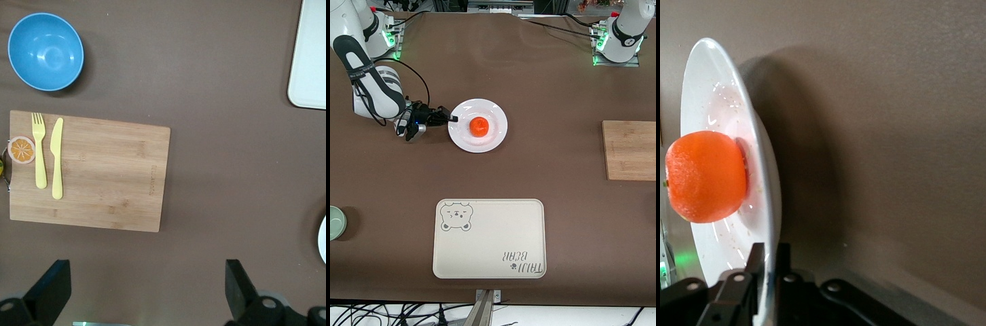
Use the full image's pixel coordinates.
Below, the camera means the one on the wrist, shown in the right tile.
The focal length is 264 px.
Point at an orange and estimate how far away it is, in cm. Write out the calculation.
Position in the image: (705, 176)
Edge pixels: (705, 130), (709, 222)
Apparent span = √((709 - 705)² + (222 - 130)²) = 92 px
Real span ≈ 6.8 cm
Distance = focal length · real span / apparent span = 264 · 6.8 / 92 = 19.5 cm
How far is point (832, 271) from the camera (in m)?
0.15
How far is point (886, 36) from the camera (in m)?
0.11
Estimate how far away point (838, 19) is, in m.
0.13
